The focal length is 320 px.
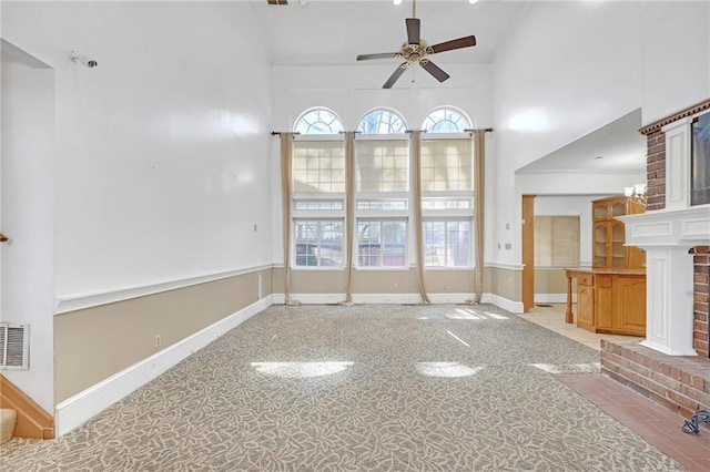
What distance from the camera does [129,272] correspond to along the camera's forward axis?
275cm

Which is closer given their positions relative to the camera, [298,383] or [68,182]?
[68,182]

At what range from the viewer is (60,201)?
217cm

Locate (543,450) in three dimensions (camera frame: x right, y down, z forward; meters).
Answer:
(1.17, 1.33, 2.00)

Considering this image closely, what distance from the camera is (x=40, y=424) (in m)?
2.12

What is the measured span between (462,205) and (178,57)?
5.81m

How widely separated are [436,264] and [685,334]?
15.4 feet

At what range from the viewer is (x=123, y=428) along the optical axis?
224 centimetres

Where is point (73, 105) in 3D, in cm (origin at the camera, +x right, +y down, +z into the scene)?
(-200, -93, 229)

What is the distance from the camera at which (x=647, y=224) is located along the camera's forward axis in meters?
2.84

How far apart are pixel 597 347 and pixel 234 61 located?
6.56m

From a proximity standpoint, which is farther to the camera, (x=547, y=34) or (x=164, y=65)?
(x=547, y=34)

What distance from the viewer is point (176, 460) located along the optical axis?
1.92m

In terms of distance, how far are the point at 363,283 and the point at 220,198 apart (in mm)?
3752

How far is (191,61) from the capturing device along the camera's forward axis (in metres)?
3.79

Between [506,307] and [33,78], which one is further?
[506,307]

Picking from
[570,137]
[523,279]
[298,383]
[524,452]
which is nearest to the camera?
[524,452]

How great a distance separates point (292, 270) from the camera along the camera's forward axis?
283 inches

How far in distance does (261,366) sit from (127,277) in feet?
5.04

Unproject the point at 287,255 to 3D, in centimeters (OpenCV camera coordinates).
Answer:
(-147, 43, 707)

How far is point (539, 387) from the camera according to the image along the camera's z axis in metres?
2.88

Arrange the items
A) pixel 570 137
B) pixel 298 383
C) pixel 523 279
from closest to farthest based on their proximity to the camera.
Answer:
pixel 298 383, pixel 570 137, pixel 523 279

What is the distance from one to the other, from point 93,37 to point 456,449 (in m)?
3.90
